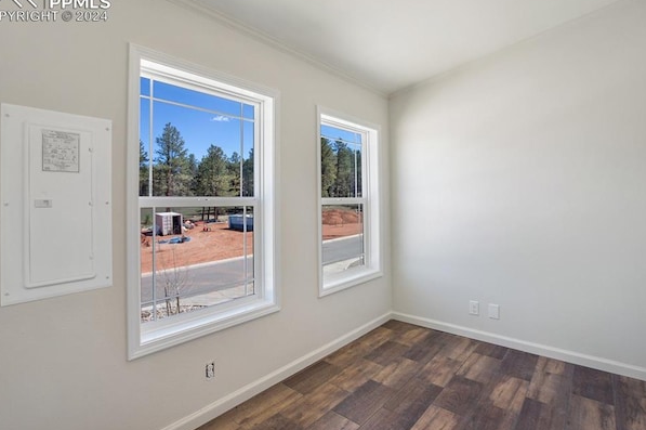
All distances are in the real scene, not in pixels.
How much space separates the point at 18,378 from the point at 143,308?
1.83 feet

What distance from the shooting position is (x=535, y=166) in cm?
259

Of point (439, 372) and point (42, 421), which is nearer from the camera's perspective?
point (42, 421)

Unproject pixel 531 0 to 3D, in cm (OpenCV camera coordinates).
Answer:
(144, -148, 208)

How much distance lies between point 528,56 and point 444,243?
182 cm

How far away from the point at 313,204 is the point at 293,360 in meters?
1.27

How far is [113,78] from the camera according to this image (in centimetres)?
153

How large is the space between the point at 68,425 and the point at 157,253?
2.84 feet

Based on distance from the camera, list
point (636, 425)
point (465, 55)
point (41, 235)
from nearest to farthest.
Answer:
point (41, 235) < point (636, 425) < point (465, 55)

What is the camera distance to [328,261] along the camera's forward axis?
2978 mm

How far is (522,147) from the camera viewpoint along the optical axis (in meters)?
2.65

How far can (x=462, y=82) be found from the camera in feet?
9.75

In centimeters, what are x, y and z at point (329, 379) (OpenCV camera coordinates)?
(5, 127, 231)

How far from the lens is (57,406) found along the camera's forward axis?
4.47ft

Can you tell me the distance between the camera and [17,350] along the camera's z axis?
1275mm

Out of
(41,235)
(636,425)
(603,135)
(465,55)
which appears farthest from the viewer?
(465,55)

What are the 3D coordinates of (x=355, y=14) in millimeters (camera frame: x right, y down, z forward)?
(225, -1394, 2093)

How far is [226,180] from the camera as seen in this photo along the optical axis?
2.15 meters

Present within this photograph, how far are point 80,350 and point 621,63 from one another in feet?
12.7

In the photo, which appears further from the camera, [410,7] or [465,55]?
[465,55]

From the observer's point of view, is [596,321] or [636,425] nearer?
[636,425]

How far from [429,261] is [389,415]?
5.61ft

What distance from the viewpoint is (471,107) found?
115 inches
